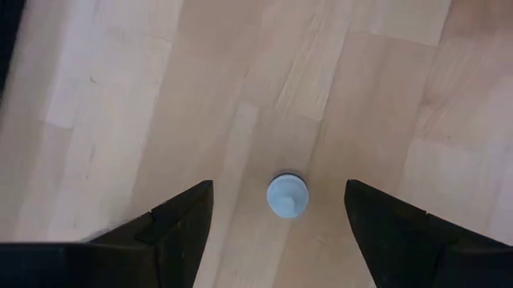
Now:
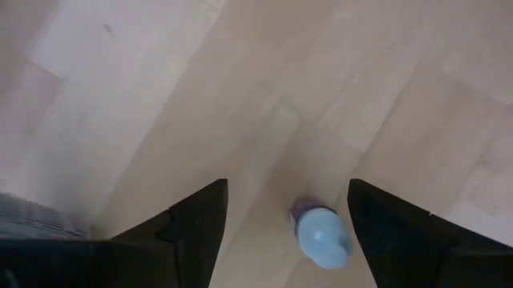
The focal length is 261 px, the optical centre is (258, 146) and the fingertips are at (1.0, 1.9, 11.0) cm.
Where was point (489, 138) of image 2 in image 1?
[426, 78]
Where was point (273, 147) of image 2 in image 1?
[243, 138]
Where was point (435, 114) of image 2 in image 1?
[373, 71]
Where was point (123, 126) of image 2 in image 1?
[123, 151]
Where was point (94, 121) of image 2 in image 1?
[101, 153]
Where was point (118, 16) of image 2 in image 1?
[97, 68]
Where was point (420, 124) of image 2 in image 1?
[362, 83]
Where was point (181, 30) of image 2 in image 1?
[146, 65]
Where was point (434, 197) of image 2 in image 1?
[391, 142]
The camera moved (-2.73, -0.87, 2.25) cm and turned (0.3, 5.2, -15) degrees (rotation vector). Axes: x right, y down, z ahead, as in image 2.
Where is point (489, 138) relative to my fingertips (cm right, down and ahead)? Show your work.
Match in image 1: (426, 78)
Lens distortion: small
Without the rotation = (426, 78) rotated by (-0.3, -5.2, 15) degrees = (405, 123)
Shift in x = 405 - 489 = -84 px
Pixels from centre = 405 - 258 = 147 px
Depth = (focal length * move right - pixels from centre * move ahead) / shift = (261 * (-2.73) - 147 * 2.25) / (-84) = (-712.53 - 330.75) / (-84) = -1043.28 / (-84) = 12.4 cm
Right of the camera = (x - centre x) * depth / focal length = (489 - 258) * 12.4 / 261 = 11.0 cm
Down from the camera = (y - centre y) * depth / focal length = (138 - 146) * 12.4 / 261 = -0.4 cm
Offset = (right, down, depth) - fingertips = (11.0, -0.4, 12.4) - (1.0, 1.9, 11.0) = (10.0, -2.3, 1.4) cm
Between the fingers? no
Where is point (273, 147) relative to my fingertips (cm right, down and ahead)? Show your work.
Match in image 1: (243, 138)
Lens distortion: small
Without the rotation = (243, 138) rotated by (-0.3, -5.2, 15) degrees = (222, 133)
Shift in x = 222 - 273 = -51 px
Pixels from centre = 222 - 258 = -36 px
Depth = (focal length * move right - pixels from centre * move ahead) / shift = (261 * (-2.73) - (-36) * 2.25) / (-51) = (-712.53 - (-81)) / (-51) = -631.53 / (-51) = 12.4 cm
Right of the camera = (x - centre x) * depth / focal length = (273 - 258) * 12.4 / 261 = 0.7 cm
Down from the camera = (y - centre y) * depth / focal length = (147 - 146) * 12.4 / 261 = 0.0 cm
Offset = (right, down, depth) - fingertips = (0.7, 0.0, 12.4) - (1.0, 1.9, 11.0) = (-0.3, -1.9, 1.4) cm
Between the fingers? no
